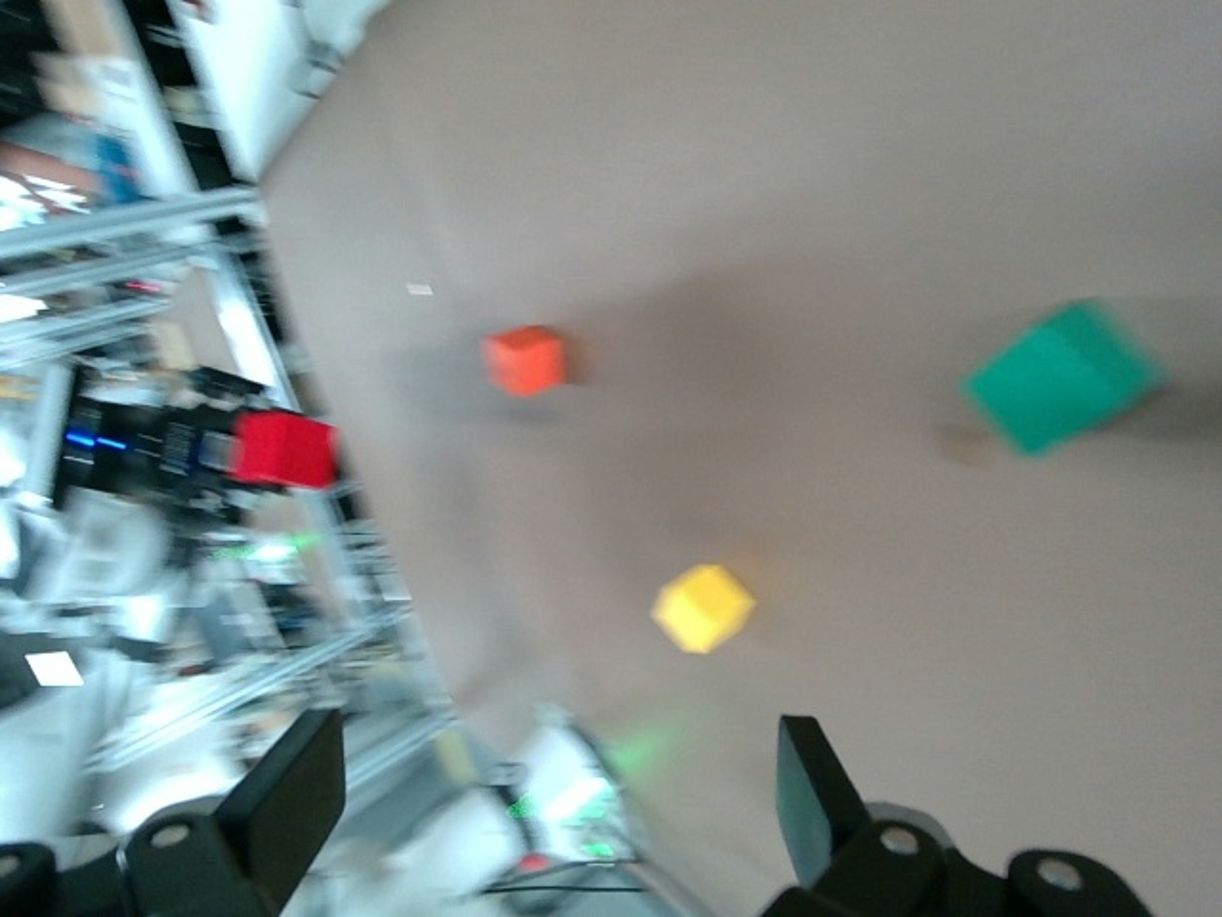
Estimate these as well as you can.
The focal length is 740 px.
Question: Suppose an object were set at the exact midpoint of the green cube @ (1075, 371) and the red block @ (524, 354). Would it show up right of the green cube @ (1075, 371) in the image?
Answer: No.

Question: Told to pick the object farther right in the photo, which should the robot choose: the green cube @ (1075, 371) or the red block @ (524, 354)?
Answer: The green cube.

